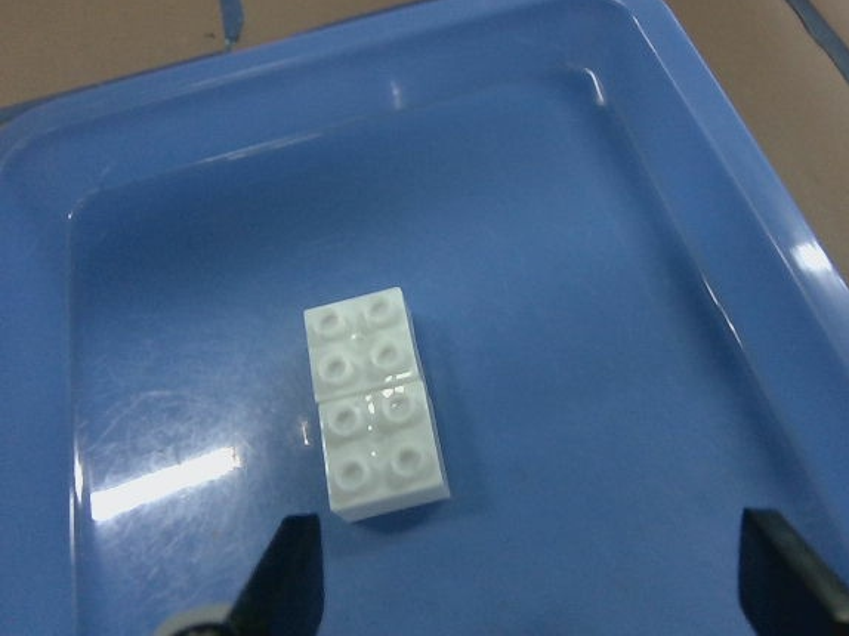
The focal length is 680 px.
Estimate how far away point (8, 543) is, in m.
0.19
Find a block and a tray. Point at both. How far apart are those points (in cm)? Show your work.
Block: at (382, 457), depth ≈ 19.5 cm
Tray: at (653, 355), depth ≈ 22.4 cm
Gap in the image plane ≈ 8.8 cm
Depth gap = 22.4 - 19.5 = 2.9 cm
Straight-line distance = √(gap in the image plane² + depth gap²) = √(8.8² + 2.9²) = 9.3 cm
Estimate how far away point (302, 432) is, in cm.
22.1
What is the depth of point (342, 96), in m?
0.27
